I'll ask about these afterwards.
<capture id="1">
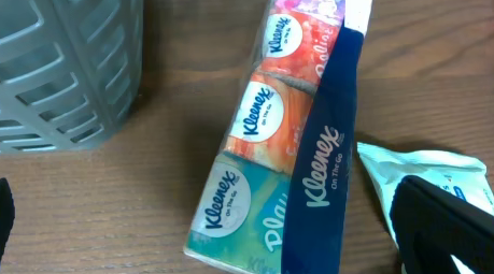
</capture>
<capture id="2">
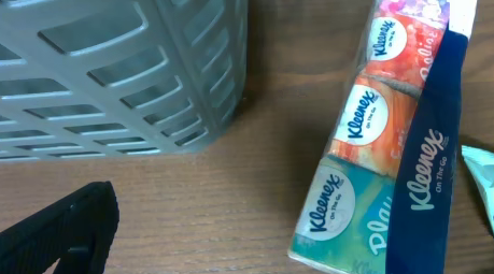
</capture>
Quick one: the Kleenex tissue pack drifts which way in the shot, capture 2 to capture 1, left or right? left
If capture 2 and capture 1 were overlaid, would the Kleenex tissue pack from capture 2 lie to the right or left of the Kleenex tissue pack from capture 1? right
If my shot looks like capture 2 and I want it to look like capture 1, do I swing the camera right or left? right
